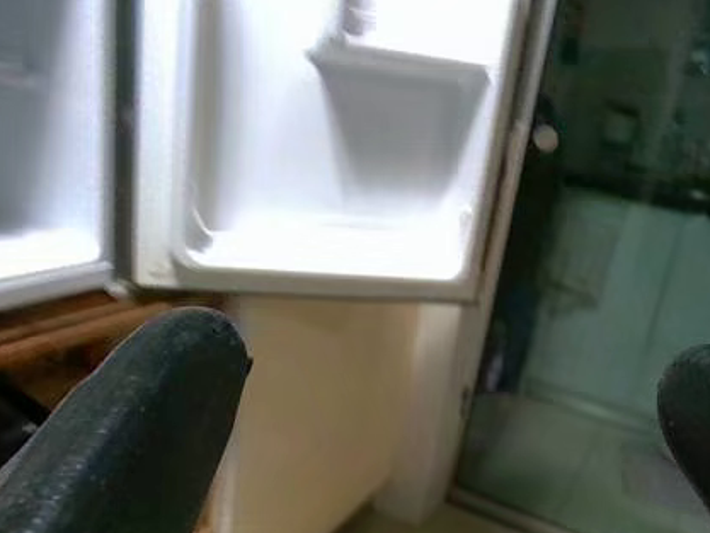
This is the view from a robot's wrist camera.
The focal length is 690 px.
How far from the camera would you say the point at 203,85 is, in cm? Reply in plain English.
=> Looking through the camera, the point at 203,85 is about 64.2 centimetres away.
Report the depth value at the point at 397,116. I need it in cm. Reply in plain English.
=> The photo places the point at 397,116 at a depth of 68.4 centimetres.
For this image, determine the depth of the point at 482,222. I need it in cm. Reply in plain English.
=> Judging by eye, the point at 482,222 is 70.9 centimetres from the camera.
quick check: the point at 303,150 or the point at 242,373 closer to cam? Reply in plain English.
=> Between the point at 303,150 and the point at 242,373, the lens is nearest to the point at 242,373.
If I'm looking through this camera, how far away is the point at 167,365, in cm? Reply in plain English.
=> The z-distance from the camera to the point at 167,365 is 8.0 centimetres.
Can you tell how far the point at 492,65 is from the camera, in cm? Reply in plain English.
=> Relative to the camera, the point at 492,65 sits at a depth of 66.7 centimetres.
